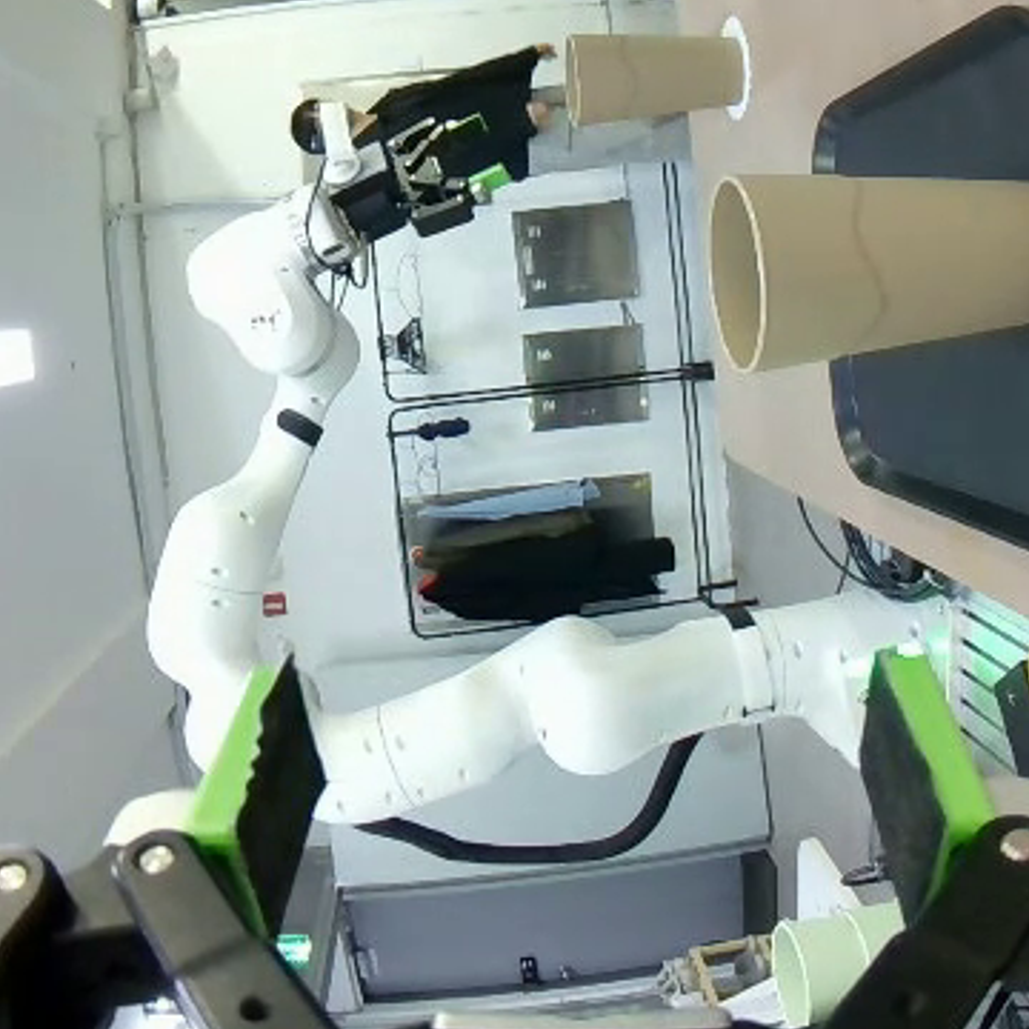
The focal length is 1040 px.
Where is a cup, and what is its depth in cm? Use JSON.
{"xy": [830, 264], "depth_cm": 40.4}
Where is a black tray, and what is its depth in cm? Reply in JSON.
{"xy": [990, 427], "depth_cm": 53.3}
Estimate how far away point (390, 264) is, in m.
4.39
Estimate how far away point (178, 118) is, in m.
4.50
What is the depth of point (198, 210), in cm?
451.5
